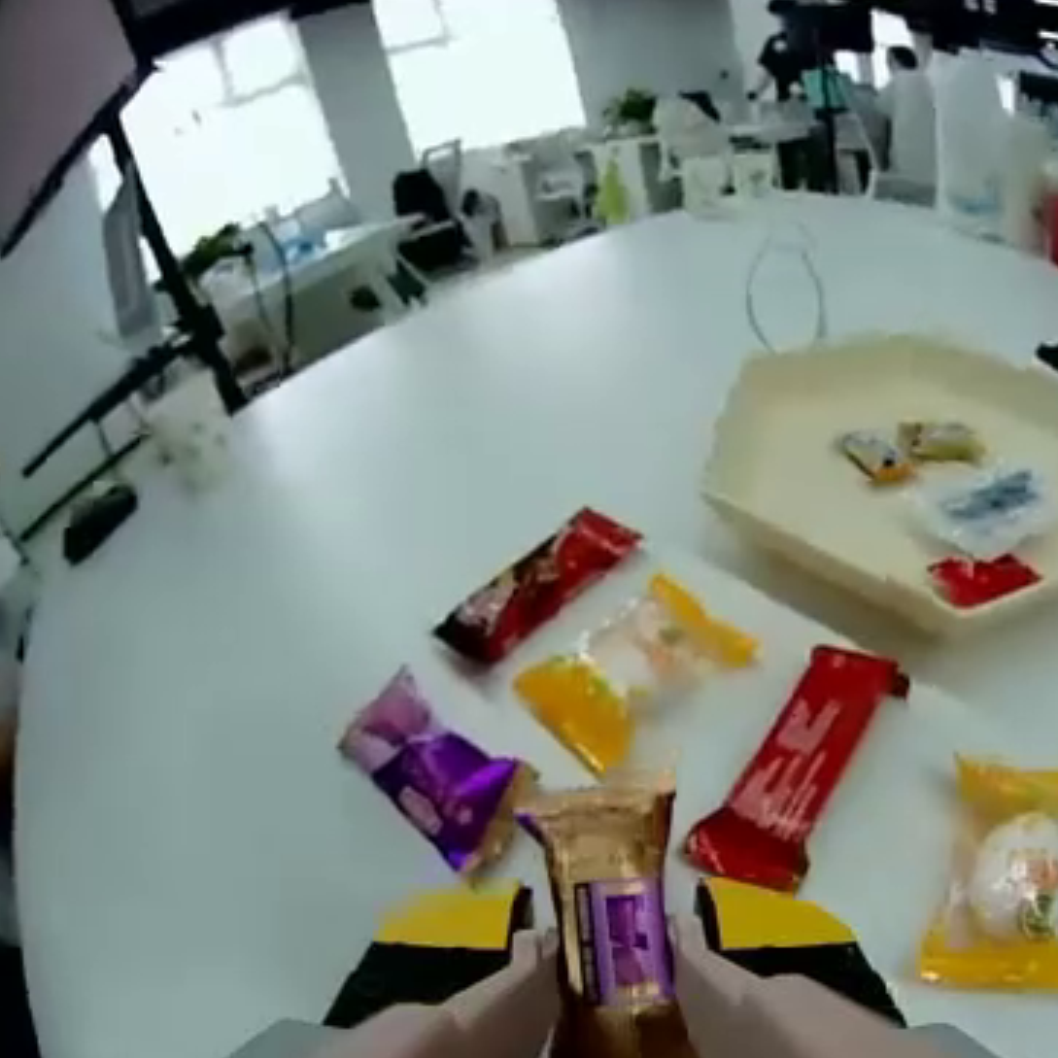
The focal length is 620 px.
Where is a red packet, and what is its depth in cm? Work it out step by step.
Position in the image: (534, 584)
Opposite edges: (456, 651), (618, 521)
Span in the image = √((618 − 456)² + (651 − 521)²) = 208 px
True span ≈ 8.9 cm
Distance from the camera = focal length × true span / span in the image = 620 × 8.9 / 208 = 26.5 cm
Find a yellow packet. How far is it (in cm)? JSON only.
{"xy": [1009, 875], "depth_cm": 12.9}
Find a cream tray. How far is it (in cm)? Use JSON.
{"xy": [776, 429], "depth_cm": 30.3}
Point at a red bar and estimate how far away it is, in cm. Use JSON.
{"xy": [811, 759], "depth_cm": 17.1}
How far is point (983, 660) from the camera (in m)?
0.195
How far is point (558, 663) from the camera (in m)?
0.212
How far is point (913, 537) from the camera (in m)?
0.234
